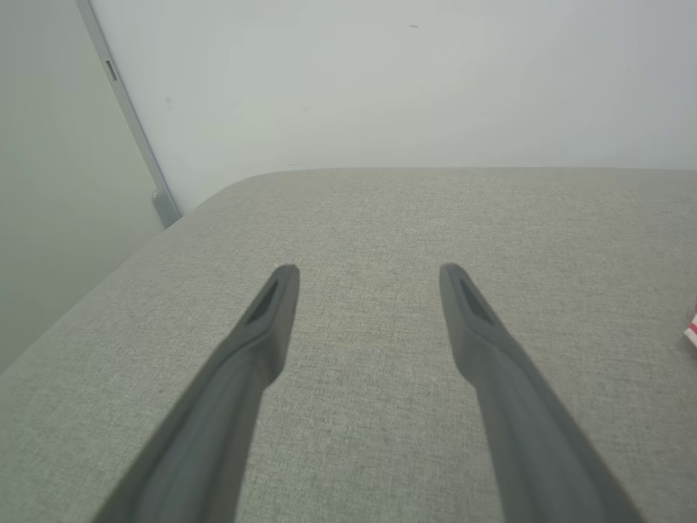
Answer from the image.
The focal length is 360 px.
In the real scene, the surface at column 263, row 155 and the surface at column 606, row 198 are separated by 66cm, point to point.
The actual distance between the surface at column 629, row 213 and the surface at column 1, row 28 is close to 91cm.
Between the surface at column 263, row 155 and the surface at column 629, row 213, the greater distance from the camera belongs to the surface at column 263, row 155.
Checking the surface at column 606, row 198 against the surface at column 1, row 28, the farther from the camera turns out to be the surface at column 1, row 28.
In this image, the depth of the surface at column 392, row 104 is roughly 63cm.
